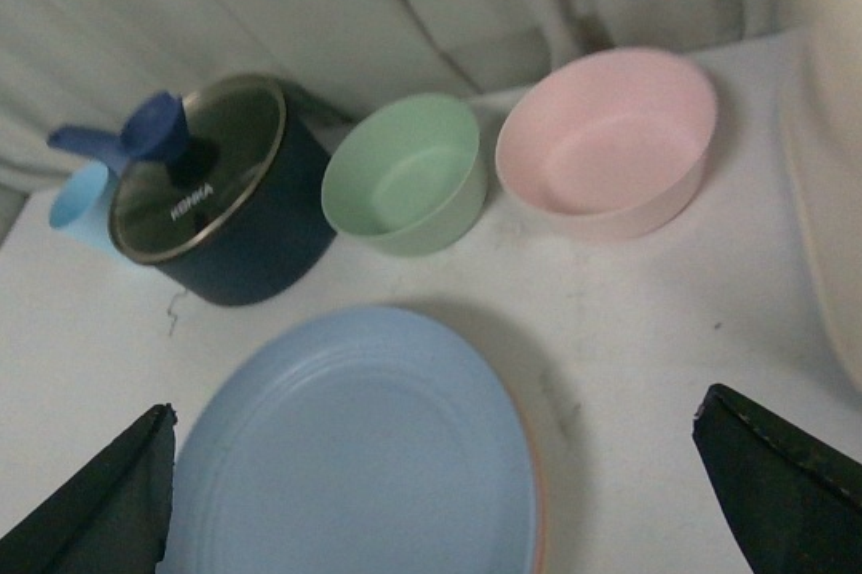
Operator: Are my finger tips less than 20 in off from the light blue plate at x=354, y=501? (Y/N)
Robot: Y.
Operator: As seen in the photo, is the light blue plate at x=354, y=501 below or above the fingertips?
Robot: Below.
